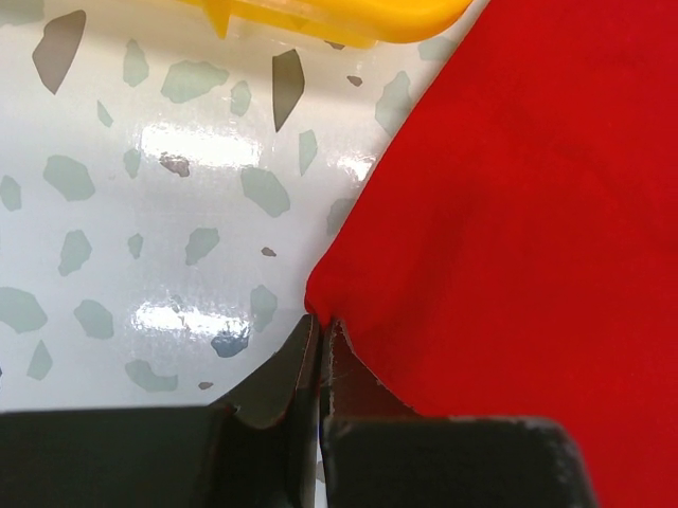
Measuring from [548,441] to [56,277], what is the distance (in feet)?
0.53

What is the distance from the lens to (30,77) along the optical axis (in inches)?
5.26

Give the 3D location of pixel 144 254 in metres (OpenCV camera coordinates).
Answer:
(-0.071, -0.001, 0.144)

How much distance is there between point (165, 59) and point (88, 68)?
0.03 m

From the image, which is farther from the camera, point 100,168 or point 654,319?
point 654,319

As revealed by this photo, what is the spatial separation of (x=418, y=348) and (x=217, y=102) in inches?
4.45

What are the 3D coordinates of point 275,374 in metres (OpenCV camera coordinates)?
(-0.016, 0.026, 0.092)

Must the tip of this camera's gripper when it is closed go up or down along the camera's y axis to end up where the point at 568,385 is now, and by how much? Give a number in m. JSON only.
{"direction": "down", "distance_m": 0.027}

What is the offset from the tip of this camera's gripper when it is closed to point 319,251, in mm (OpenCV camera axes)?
(-1, -27, 0)

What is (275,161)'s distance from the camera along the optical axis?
143mm

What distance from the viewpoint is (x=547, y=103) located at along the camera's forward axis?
14.5cm

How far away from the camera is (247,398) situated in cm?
7.8

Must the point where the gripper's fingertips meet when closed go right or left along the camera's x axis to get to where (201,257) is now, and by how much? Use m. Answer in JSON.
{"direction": "left", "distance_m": 0.043}

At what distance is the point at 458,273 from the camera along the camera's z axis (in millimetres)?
152

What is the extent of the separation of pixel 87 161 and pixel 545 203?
0.16 meters

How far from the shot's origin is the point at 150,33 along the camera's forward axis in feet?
0.44

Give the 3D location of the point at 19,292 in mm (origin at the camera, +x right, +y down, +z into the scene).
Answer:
(-114, 12, 143)

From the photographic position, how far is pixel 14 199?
5.45 inches

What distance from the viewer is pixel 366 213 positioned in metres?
0.15

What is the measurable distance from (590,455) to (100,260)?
204mm

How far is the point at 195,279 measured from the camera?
14.7cm

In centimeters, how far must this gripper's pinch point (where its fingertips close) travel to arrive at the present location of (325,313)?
0.5

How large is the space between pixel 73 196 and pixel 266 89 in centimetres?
7.5
